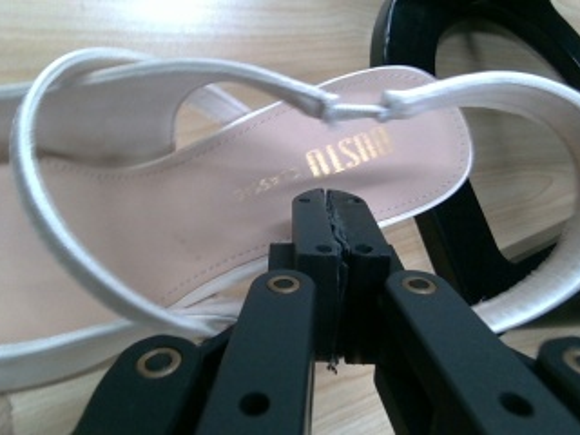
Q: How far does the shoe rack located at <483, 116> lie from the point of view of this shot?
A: 10.4 inches
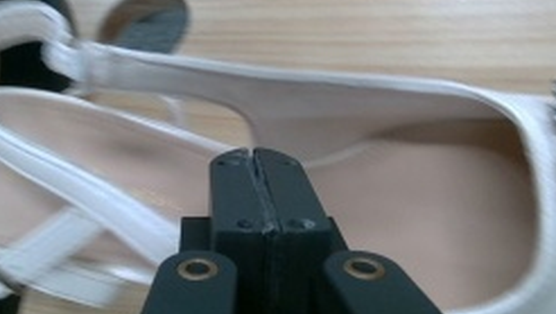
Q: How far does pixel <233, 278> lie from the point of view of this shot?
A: 2.8 inches
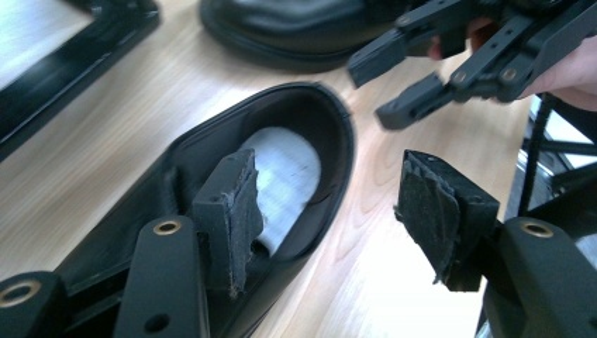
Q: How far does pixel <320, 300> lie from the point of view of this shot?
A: 8.5 inches
